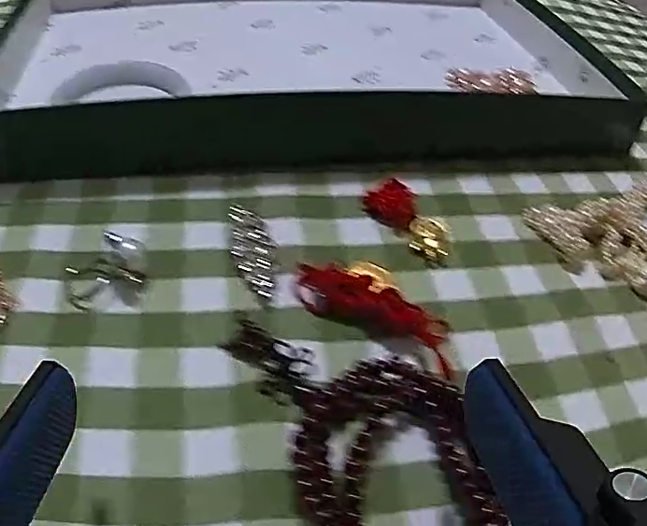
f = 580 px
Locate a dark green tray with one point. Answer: 300,149
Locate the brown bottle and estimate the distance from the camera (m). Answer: I can't find the brown bottle in this picture.
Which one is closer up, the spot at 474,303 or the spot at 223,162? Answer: The spot at 474,303.
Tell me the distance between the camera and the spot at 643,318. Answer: 0.197 m.
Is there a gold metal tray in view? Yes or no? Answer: No.
